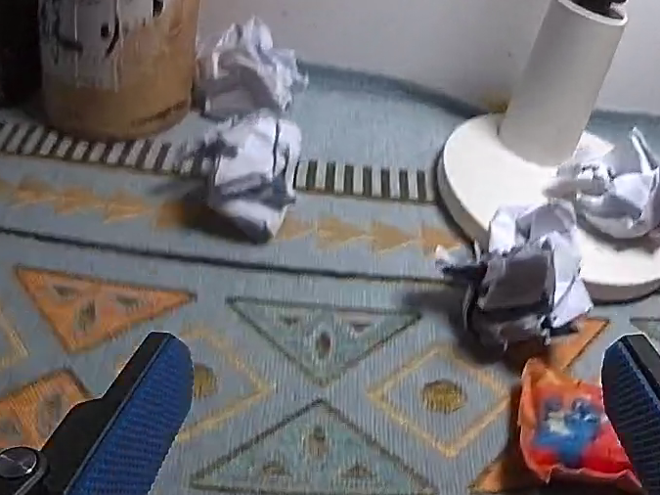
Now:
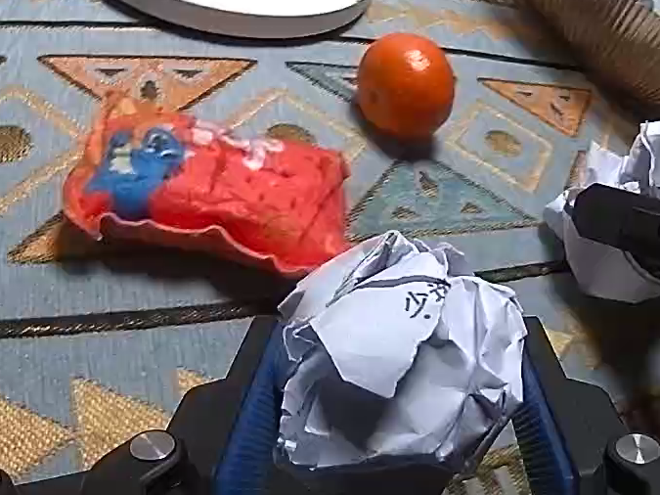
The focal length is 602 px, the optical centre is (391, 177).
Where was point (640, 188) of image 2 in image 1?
moved
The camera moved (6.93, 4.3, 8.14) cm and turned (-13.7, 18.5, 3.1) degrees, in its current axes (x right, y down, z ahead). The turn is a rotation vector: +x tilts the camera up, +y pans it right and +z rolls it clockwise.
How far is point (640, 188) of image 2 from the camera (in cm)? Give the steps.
Same point in image 1: it moved, so can't triangulate
Estimated depth ≈ 19.2 cm
